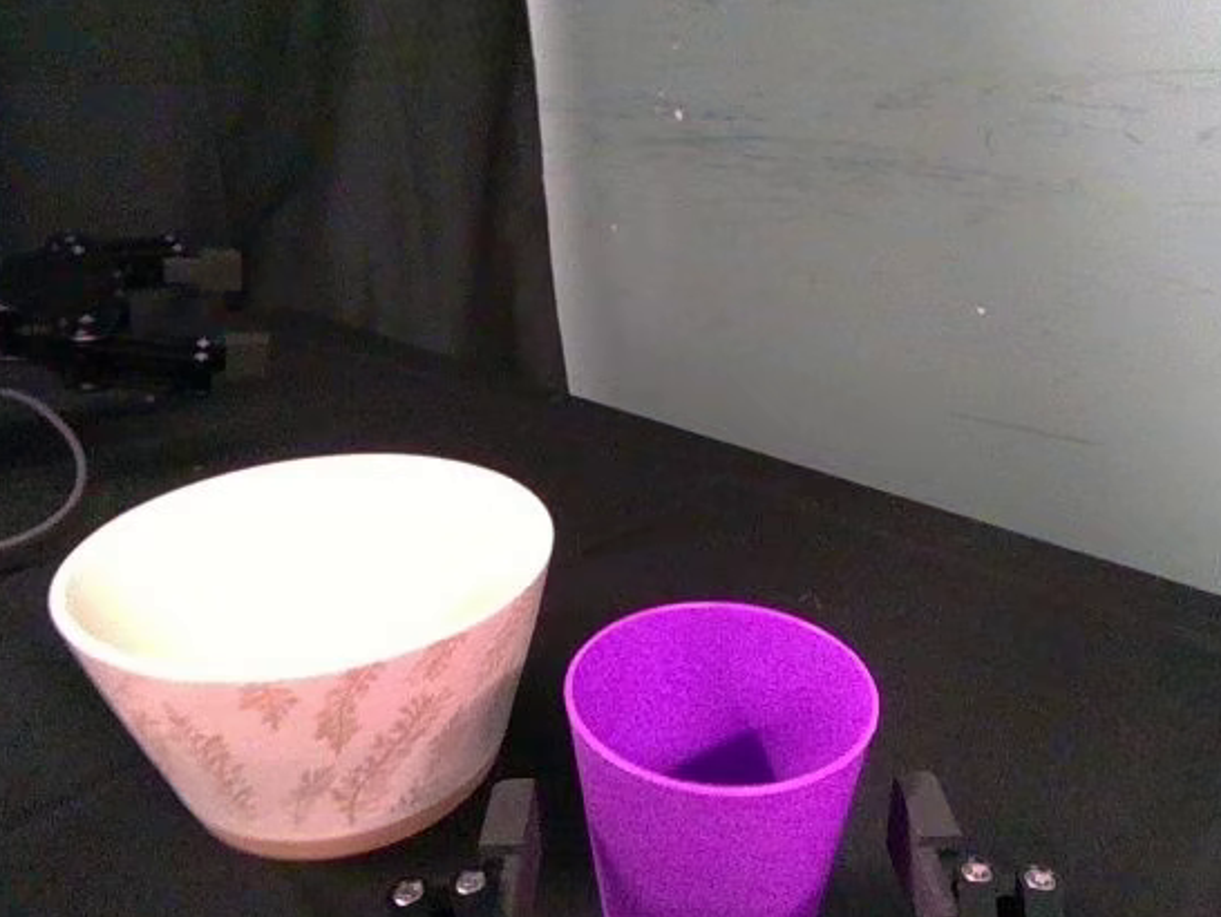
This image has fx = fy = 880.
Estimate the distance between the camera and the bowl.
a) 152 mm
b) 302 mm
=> b)
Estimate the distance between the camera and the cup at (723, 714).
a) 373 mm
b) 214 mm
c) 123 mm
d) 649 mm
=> b)
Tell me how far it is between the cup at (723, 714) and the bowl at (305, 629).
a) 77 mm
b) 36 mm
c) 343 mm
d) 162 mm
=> d)
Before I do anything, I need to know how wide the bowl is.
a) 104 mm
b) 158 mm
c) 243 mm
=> a)
